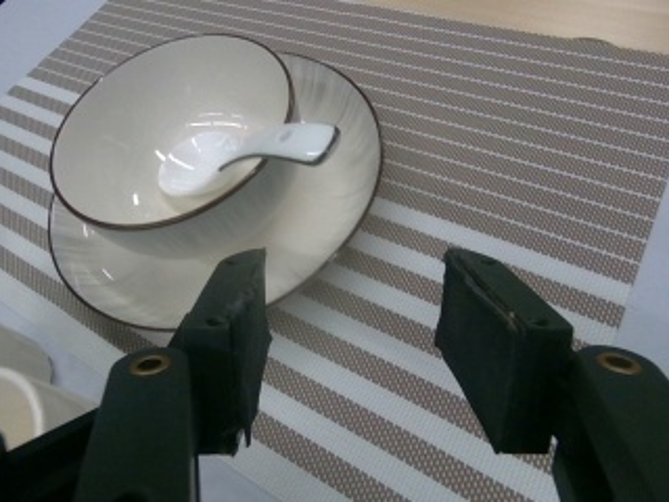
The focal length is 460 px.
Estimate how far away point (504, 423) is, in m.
0.075
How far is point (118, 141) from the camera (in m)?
0.234
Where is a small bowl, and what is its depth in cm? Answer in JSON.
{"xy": [208, 82], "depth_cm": 24.1}
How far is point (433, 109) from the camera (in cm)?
27.2
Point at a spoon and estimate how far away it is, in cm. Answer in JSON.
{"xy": [210, 151], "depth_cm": 23.7}
